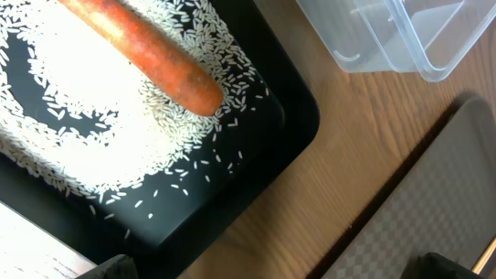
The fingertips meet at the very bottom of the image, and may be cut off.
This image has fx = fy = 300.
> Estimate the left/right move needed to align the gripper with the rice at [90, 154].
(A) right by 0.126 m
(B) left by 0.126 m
B
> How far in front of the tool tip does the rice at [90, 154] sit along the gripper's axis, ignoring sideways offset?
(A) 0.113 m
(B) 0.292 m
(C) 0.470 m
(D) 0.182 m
A
